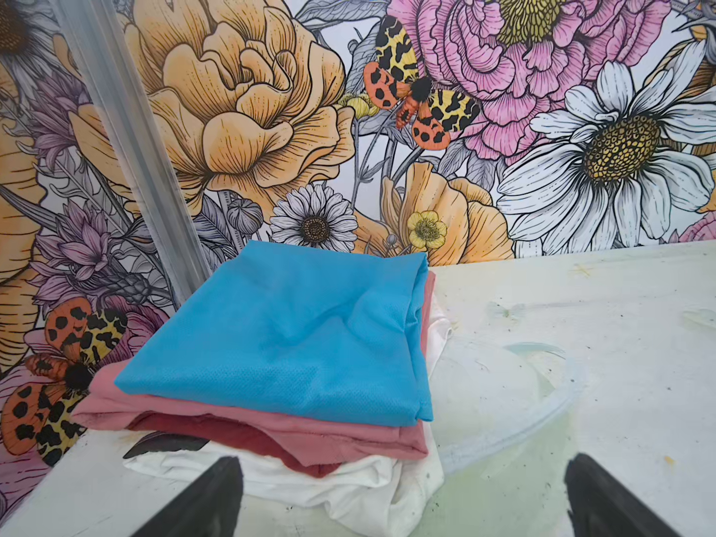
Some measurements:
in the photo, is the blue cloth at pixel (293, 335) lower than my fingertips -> no
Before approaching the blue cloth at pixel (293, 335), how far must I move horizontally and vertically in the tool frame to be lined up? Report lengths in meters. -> 0.079 to the left, 0.044 down
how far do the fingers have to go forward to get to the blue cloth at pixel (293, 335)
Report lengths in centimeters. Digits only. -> 13.0
